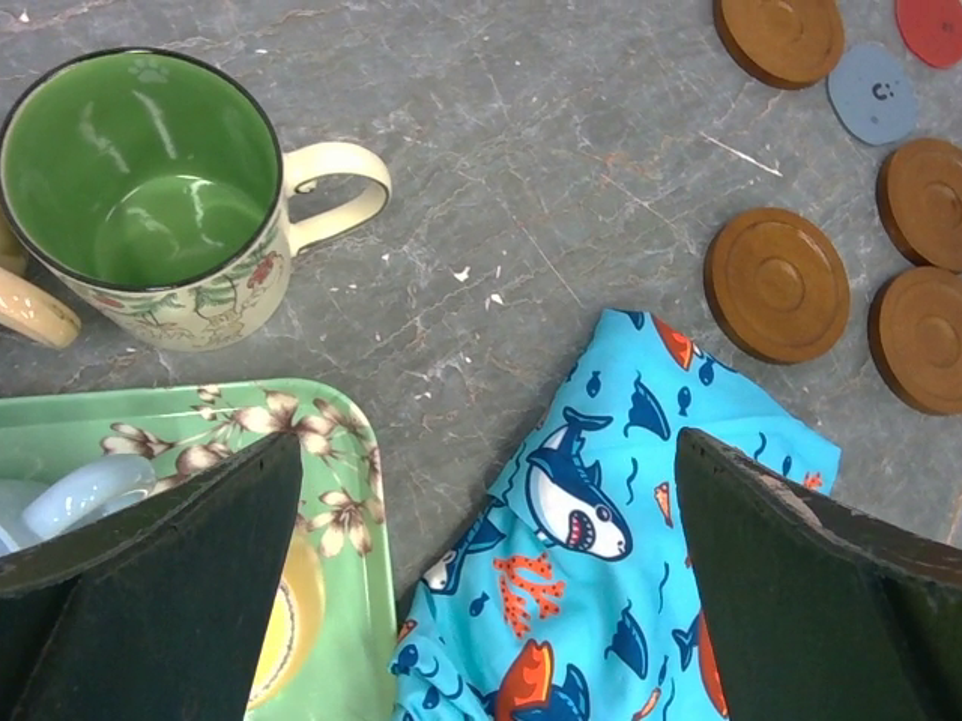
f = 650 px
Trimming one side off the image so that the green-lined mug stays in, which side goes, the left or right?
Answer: right
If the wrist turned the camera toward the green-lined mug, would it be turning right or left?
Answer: left
